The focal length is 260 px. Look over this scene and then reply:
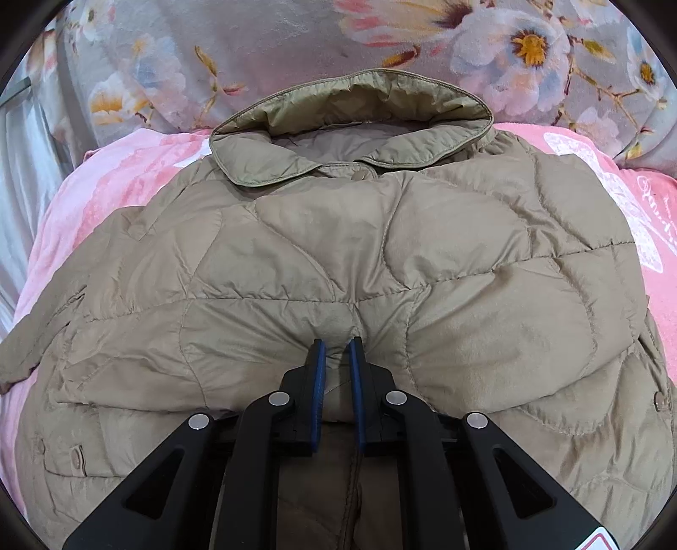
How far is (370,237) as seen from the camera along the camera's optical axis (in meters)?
0.132

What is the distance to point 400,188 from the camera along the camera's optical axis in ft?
0.492

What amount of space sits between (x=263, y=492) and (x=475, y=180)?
0.611ft

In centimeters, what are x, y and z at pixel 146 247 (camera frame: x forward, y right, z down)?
(16.8, -15.5, -3.0)

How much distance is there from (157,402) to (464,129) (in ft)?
0.861

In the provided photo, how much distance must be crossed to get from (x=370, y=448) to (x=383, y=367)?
0.041 metres

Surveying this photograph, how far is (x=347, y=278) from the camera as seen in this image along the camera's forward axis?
0.123 m

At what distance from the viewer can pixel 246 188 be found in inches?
8.23

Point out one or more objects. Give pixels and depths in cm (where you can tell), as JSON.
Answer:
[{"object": "pink blanket", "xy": [127, 178], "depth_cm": 28.4}, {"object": "tan quilted jacket", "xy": [339, 271], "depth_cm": 12.5}, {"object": "grey floral cover", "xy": [296, 47]}]

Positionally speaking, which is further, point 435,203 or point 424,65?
point 424,65

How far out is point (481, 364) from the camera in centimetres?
8.8

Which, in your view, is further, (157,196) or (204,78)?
(204,78)

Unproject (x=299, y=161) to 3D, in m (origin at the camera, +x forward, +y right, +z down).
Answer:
(0.205, -0.035, -0.105)

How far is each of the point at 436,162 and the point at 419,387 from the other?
0.513ft

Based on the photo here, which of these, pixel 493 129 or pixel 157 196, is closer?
pixel 493 129

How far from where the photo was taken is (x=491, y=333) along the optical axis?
94mm

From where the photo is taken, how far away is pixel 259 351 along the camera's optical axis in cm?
10.3

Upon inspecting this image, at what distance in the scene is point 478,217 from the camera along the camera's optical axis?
0.410ft
